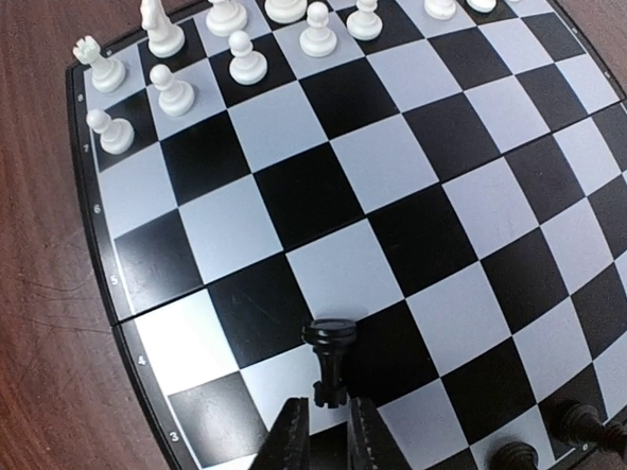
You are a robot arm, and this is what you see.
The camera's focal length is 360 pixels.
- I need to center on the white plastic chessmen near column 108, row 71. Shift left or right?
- left
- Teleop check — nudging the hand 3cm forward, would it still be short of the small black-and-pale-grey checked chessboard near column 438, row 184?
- yes
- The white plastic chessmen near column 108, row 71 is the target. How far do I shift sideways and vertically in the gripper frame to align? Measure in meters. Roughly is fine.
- left: 0.10m, up: 0.10m
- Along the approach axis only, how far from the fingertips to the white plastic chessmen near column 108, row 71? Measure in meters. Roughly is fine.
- 0.09m
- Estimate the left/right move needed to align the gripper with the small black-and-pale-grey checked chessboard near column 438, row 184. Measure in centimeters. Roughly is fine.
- right: 4cm
